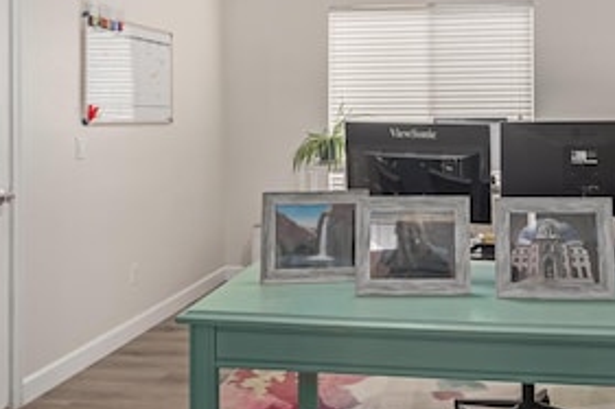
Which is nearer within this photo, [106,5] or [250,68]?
[106,5]

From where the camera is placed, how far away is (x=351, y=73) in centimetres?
510

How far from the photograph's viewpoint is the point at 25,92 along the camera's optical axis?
3.26 metres

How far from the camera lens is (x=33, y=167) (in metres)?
3.37

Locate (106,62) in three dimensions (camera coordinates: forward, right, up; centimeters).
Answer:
(381, -104, 76)

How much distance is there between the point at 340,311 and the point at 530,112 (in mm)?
3472

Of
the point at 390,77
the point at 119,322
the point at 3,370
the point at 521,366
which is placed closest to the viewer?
the point at 521,366

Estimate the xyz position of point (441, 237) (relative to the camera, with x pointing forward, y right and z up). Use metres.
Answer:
(1.88, 0.36, -0.09)

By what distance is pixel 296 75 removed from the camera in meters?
5.20

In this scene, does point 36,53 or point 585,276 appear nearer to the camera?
point 585,276

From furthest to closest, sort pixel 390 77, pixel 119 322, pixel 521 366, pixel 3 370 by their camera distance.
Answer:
pixel 390 77 > pixel 119 322 > pixel 3 370 > pixel 521 366

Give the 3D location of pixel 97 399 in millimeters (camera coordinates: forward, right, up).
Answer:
(3424, -908, -845)

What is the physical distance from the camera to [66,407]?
11.0 feet

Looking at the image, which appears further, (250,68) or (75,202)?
(250,68)

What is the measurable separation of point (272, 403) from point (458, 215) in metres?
1.70

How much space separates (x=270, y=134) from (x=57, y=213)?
2057mm

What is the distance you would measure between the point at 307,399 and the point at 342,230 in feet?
4.08

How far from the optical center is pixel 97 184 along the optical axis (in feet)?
12.6

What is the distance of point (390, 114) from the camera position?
509 cm

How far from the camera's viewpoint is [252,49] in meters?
5.27

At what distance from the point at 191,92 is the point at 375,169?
8.98ft

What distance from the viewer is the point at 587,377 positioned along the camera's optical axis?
5.26 feet

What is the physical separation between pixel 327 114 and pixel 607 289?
3590 mm
